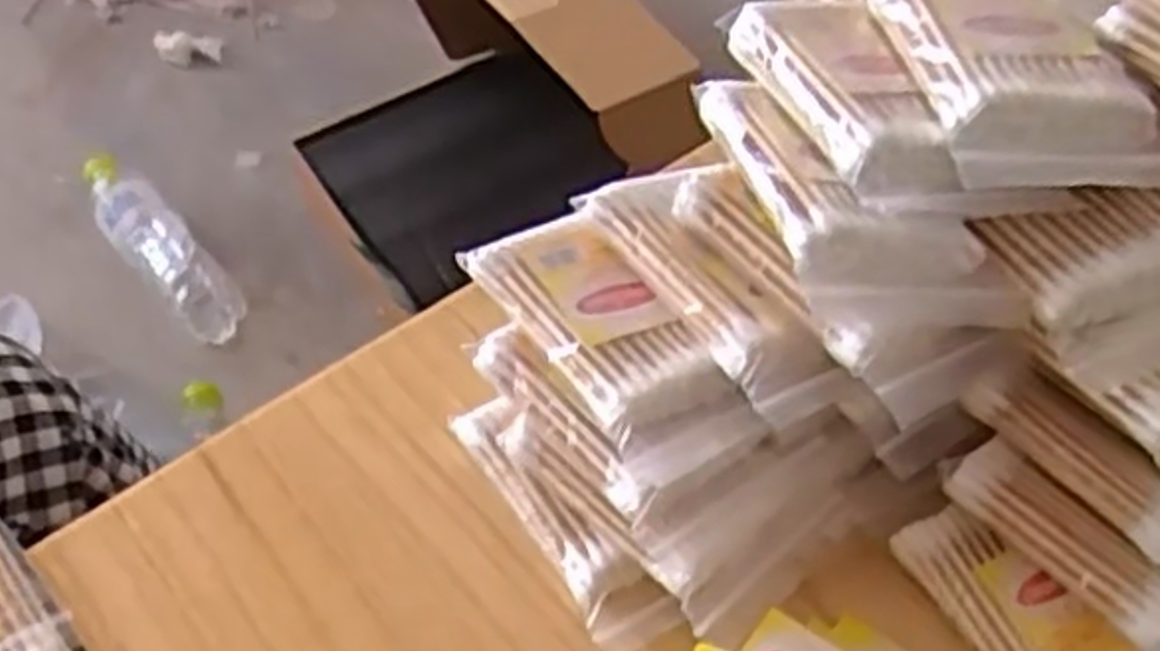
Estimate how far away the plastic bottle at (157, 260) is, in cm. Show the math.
Edges: (84, 164), (238, 334)
Physical span ≈ 20.6 cm
Apparent span = √((238 - 84)² + (334 - 164)²) = 229 px
Focal length ≈ 1240 px
Depth = focal length · physical span / apparent span = 1240 · 20.6 / 229 = 111.5 cm
